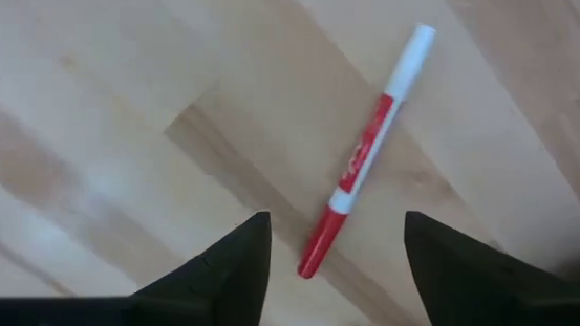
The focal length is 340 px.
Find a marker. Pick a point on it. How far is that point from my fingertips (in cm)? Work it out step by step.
Where the fingertips would meet: pixel (338, 221), depth ≈ 10.9 cm
Marker: pixel (414, 53), depth ≈ 13.8 cm
Ahead = object depth - fingertip depth = 13.8 - 10.9 = 2.9 cm
Right of the fingertips ≈ 3.4 cm
Down from the fingertips ≈ -6.3 cm
Distance = sqrt(ahead^2 + right^2 + down^2) = sqrt(2.9^2 + 3.4^2 + (-6.3)^2) = 7.7 cm
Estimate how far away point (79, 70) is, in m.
0.15
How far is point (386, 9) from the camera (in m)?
0.13
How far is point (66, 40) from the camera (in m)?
0.14
